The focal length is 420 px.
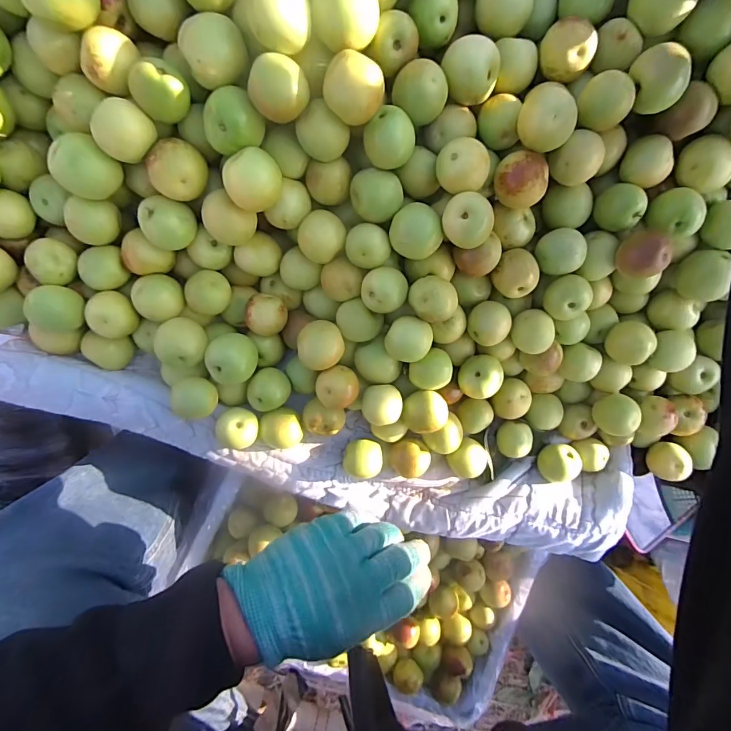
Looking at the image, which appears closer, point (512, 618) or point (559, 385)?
point (559, 385)

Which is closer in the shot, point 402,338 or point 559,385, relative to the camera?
point 402,338

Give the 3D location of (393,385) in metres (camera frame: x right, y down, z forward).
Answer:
(0.024, 0.017, 0.354)

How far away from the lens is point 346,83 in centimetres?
24.8

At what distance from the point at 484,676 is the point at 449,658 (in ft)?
0.19

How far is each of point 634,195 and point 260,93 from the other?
0.27 m

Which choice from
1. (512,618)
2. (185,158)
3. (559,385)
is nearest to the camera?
(185,158)

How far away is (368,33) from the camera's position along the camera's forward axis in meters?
0.26

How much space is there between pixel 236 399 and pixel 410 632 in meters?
0.37

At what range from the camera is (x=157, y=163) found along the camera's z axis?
0.913 feet

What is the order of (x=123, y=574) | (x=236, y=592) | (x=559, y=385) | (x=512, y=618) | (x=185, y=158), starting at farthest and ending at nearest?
(x=512, y=618)
(x=559, y=385)
(x=123, y=574)
(x=185, y=158)
(x=236, y=592)

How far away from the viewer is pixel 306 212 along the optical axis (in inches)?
12.30

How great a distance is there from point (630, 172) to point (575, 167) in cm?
5.2

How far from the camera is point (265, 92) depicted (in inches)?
10.07

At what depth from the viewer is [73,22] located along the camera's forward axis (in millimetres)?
248

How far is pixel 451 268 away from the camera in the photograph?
32.9 cm

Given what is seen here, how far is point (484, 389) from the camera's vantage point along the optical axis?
0.34 m

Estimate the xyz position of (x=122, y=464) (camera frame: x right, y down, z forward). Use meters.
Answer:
(-0.254, 0.104, 0.444)

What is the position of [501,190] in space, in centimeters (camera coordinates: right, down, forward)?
(9.7, -12.4, 29.4)

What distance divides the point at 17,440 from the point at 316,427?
0.41 m

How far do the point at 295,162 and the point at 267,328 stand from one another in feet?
0.41

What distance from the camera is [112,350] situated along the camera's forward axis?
343 millimetres

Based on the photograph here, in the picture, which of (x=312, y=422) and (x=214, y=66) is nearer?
(x=214, y=66)
